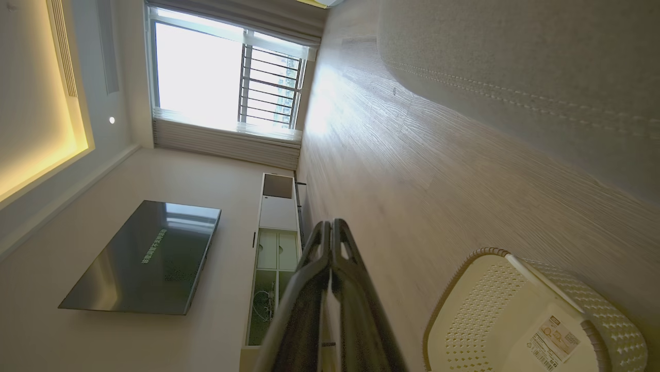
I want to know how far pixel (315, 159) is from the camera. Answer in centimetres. Its depth is about 256.6 centimetres.
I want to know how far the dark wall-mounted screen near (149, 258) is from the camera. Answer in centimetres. Its depth is about 180.9 centimetres.
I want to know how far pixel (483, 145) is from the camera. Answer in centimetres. Its depth is about 60.0 centimetres.
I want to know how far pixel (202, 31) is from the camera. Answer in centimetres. Its depth is about 295.1 centimetres.
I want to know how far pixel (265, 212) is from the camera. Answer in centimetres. Its depth is about 210.3 centimetres.
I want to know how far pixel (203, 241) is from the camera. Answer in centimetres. Its depth is about 205.9 centimetres.
